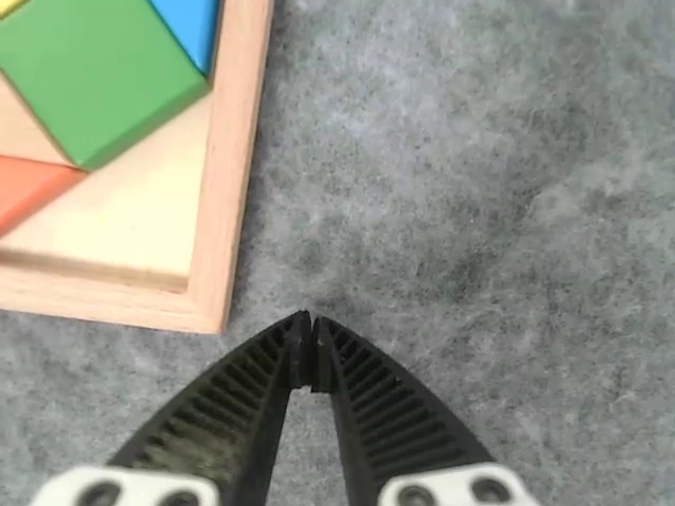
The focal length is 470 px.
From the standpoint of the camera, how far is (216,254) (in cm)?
11.7

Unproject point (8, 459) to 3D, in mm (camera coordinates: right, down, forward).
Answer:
(-92, 56, 128)

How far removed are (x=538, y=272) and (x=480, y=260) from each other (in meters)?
0.017

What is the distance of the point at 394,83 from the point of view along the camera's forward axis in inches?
4.97

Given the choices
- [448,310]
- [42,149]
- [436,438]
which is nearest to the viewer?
[436,438]

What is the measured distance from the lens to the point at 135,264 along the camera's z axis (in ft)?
0.399

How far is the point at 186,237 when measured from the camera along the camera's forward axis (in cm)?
12.2

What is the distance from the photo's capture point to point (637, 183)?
133 mm

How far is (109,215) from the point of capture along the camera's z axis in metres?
0.120

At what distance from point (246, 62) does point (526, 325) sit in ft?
0.332

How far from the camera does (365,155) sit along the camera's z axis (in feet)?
0.419

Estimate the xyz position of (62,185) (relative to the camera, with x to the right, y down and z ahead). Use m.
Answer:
(-0.068, -0.016, 0.114)

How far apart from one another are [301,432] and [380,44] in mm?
107

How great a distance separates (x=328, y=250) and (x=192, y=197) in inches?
1.48

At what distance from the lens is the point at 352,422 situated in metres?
0.090

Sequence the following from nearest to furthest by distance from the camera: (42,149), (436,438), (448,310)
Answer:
(436,438), (42,149), (448,310)

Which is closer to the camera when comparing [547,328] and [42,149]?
[42,149]

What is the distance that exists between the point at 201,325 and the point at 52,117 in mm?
59

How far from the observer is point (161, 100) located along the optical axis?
0.110 m

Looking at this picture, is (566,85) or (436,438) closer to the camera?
(436,438)

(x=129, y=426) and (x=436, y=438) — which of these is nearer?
(x=436, y=438)

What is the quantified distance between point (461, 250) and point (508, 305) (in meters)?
0.021

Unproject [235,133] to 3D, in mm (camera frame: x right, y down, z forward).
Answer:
(-27, -29, 114)
